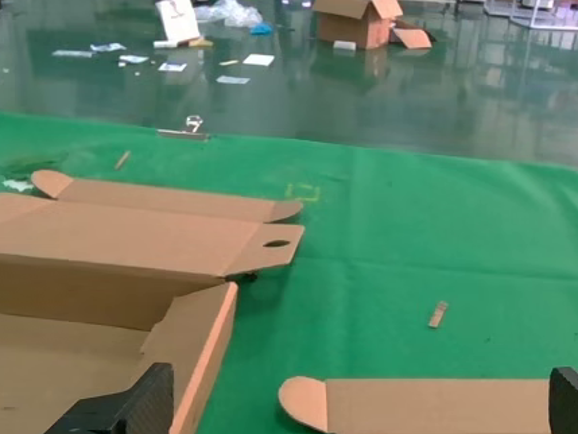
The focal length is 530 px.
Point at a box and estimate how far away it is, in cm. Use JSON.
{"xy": [356, 20], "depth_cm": 397.9}
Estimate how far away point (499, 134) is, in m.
2.924
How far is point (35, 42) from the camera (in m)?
3.669
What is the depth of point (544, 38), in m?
4.695
